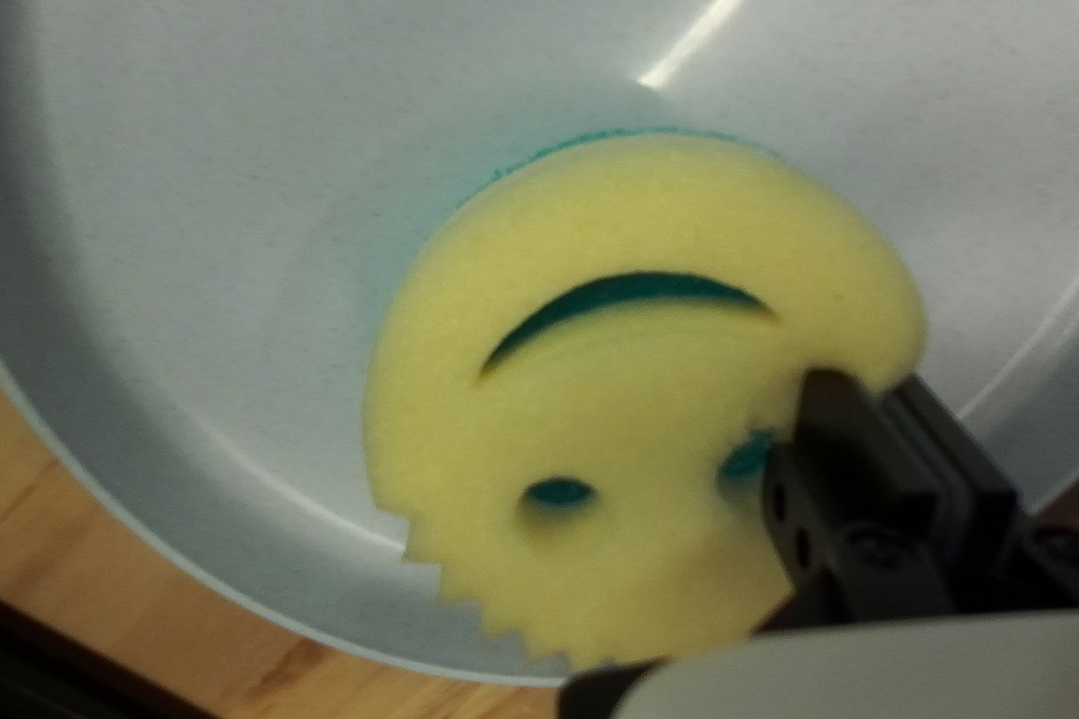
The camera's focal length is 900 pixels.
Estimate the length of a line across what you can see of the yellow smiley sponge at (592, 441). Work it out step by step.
Physical size ≈ 9.8 cm
Opposite edges: (487, 629), (757, 149)
Size in the image = √((757 − 487)² + (629 − 149)²) = 551 px
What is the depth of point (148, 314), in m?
0.178
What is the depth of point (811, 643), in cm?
7.7
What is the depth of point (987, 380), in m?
0.205
